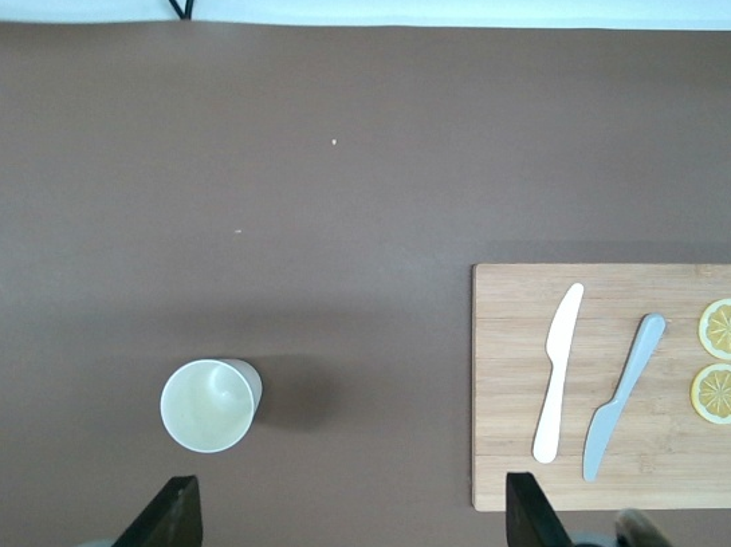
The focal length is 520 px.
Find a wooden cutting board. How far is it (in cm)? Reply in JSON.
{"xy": [668, 459], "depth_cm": 49.8}
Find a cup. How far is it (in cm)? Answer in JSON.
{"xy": [209, 401], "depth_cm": 49.6}
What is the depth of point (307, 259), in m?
0.504
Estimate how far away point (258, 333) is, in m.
0.503
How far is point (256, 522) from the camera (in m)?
0.503
